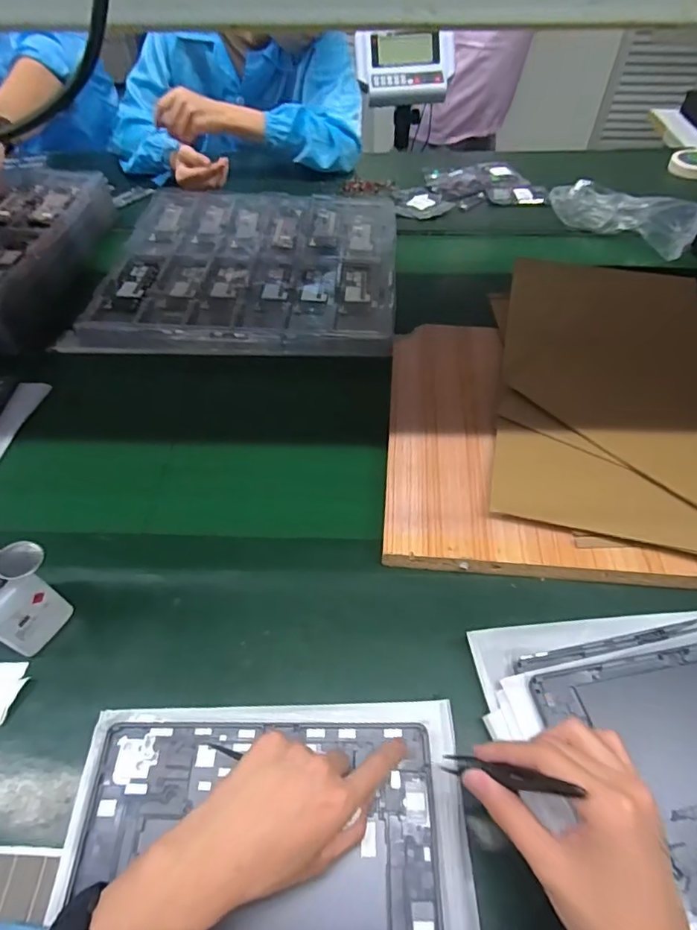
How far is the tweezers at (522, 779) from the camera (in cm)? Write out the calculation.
Edges: (442, 763), (586, 794)
True size parallel to the image plane ~ 8.9 cm
Apparent size = sqrt((586 - 442)**2 + (794 - 763)**2) = 147 px
Focal length ~ 510 px
Depth = focal length * true size / apparent size = 510 * 8.9 / 147 = 30.9 cm
